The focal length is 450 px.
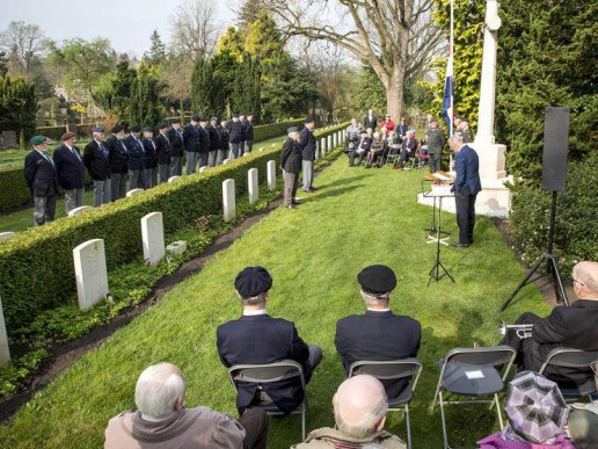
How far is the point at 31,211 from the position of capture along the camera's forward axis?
13.5 meters

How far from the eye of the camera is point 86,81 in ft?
204

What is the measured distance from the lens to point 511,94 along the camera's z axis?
10.2 meters

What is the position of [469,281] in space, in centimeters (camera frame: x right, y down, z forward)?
(267, 88, 676)

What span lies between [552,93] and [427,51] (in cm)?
2026

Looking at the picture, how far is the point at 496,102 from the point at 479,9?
7247mm

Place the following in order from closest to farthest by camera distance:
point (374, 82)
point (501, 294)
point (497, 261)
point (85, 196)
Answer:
point (501, 294), point (497, 261), point (85, 196), point (374, 82)

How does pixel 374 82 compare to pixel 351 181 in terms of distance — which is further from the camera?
pixel 374 82

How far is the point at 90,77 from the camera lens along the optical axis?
6230 centimetres

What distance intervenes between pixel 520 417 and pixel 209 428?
163 cm

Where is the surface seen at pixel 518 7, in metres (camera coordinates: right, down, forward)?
(5.13, -5.07, 9.61)

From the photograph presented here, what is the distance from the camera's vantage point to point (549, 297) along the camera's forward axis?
6.22 metres

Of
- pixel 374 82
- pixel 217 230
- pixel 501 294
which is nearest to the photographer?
pixel 501 294

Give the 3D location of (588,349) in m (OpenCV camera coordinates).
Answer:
(2.31, 1.00, 3.41)

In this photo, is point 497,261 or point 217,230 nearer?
point 497,261

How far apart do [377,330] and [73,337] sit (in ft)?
13.8

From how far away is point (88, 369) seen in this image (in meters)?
5.15

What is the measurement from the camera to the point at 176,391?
250cm

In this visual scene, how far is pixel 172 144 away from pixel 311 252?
8.47 metres

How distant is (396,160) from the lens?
18.5 m

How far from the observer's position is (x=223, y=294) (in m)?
6.91

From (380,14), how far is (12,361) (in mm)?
25759

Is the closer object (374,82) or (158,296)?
(158,296)
